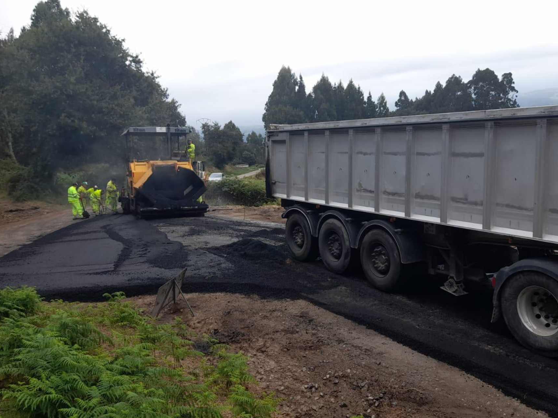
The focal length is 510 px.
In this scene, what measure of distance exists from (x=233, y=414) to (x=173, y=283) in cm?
340

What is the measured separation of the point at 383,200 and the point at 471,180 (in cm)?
170

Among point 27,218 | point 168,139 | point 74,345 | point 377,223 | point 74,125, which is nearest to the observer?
point 74,345

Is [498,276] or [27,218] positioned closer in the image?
[498,276]

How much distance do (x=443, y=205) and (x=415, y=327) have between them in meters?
1.64

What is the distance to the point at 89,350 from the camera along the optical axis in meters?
5.02

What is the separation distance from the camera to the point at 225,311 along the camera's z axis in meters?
7.28

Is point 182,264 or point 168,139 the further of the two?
point 168,139

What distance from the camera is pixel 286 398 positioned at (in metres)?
4.77

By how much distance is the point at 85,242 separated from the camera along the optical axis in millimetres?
12794

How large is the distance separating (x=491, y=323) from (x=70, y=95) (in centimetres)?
2667

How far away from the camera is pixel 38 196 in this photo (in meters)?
27.7

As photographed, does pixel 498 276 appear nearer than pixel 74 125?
Yes

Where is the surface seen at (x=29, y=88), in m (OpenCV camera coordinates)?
(-13.47, -6.50, 27.42)

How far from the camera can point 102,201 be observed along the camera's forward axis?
70.4ft

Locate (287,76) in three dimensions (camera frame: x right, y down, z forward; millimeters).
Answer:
(980, -14757, 56309)

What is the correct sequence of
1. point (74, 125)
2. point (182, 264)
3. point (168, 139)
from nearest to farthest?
point (182, 264)
point (168, 139)
point (74, 125)

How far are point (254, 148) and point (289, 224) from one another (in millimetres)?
43062

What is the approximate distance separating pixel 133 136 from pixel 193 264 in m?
9.40

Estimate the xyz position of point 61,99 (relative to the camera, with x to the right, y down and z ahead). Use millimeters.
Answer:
(-11815, -5944, 27612)

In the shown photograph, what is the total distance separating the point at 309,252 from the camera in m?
9.81

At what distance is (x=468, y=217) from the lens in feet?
21.0

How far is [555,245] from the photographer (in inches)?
213
